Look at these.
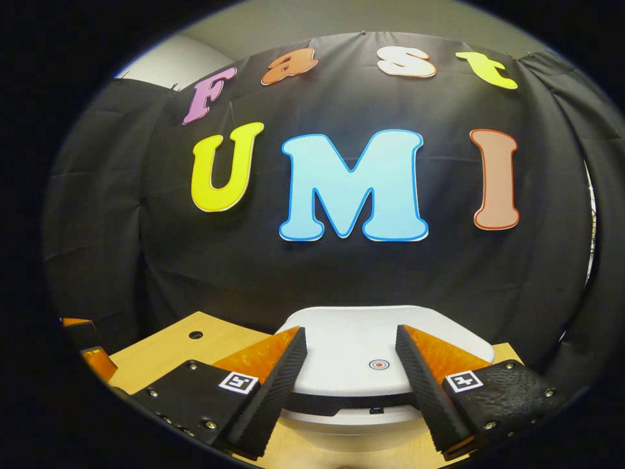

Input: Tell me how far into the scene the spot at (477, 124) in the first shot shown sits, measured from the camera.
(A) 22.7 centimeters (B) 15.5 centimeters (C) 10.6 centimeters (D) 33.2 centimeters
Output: D
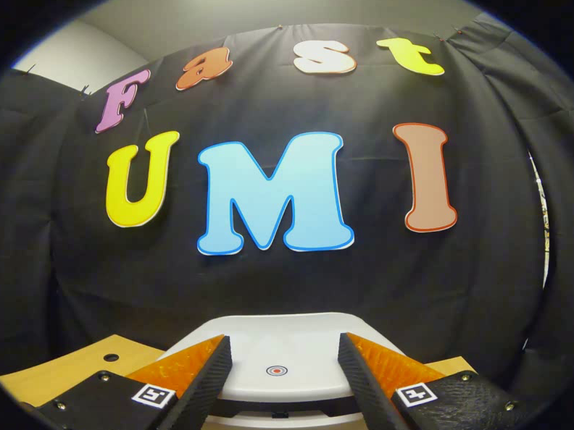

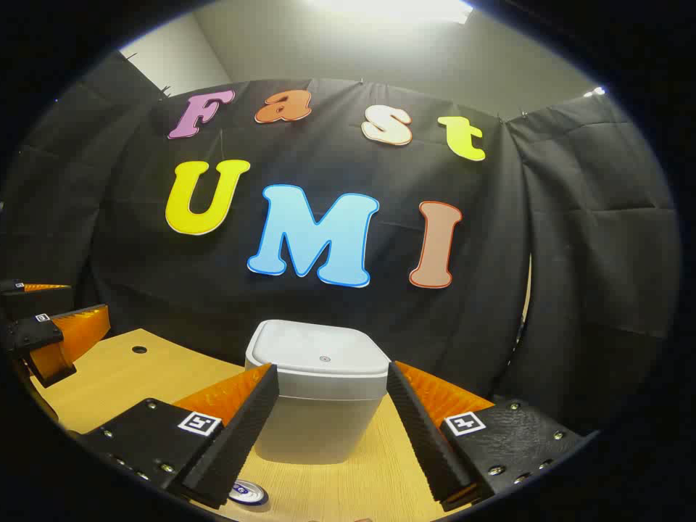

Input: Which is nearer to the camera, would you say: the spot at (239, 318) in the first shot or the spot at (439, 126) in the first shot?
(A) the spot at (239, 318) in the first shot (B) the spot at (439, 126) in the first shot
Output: B
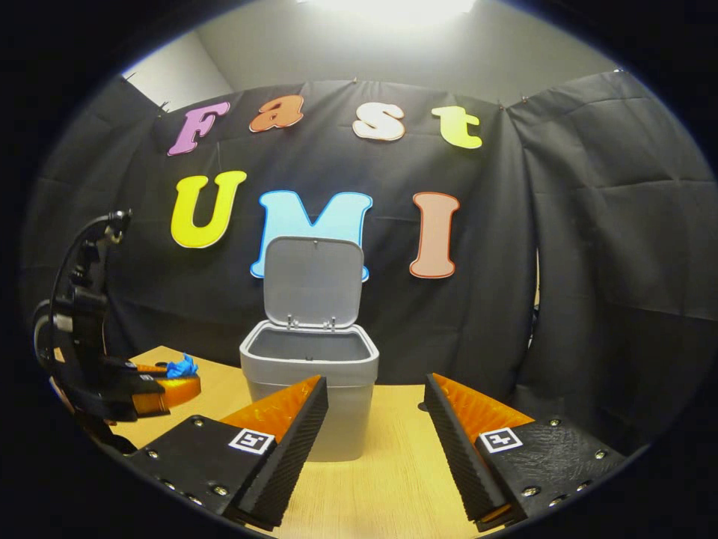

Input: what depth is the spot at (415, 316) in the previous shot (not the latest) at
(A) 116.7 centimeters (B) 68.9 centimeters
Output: B
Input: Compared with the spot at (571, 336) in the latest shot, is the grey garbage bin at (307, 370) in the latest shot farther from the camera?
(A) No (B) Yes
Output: A
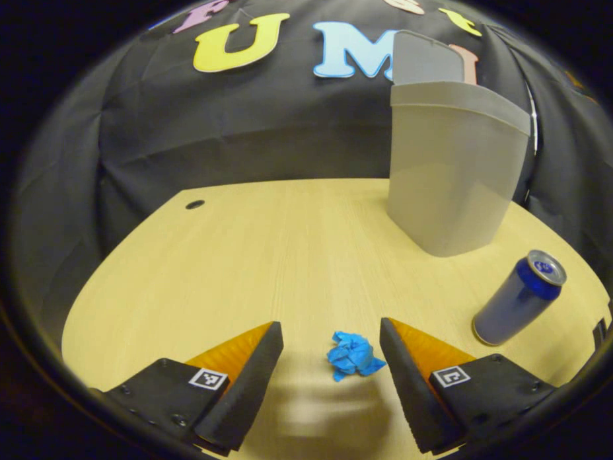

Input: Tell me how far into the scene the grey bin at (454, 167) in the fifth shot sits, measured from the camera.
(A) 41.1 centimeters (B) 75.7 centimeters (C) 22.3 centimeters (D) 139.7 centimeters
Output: C
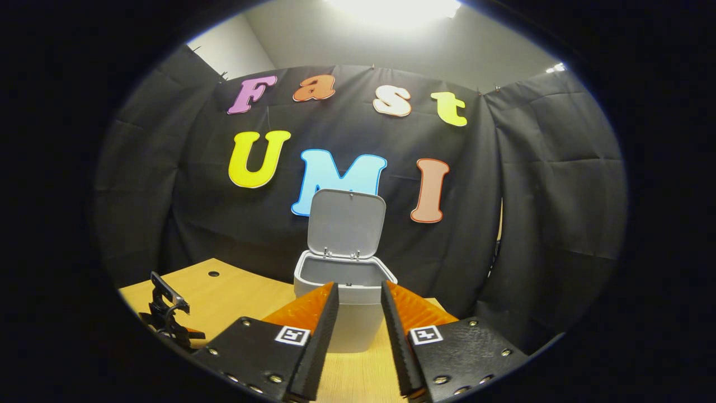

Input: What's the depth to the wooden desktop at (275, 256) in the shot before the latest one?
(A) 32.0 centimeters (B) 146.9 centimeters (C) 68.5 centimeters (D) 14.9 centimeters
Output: A
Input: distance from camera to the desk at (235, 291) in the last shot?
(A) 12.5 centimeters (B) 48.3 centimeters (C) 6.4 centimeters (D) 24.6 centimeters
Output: B
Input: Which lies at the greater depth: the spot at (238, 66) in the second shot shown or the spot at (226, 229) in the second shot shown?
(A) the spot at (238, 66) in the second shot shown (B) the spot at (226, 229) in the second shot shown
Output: A
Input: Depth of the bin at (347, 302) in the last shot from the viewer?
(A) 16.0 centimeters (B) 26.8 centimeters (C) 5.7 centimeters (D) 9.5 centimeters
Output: B
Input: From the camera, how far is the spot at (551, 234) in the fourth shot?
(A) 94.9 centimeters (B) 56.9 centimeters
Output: B
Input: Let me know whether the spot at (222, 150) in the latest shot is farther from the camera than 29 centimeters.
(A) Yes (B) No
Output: A
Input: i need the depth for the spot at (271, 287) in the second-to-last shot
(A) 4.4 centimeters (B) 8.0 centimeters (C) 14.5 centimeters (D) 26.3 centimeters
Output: D
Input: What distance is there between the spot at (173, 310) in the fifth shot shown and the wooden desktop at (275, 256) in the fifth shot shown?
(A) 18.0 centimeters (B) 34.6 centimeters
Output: A
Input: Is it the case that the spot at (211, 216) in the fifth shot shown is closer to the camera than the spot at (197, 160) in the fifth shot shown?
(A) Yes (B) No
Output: A
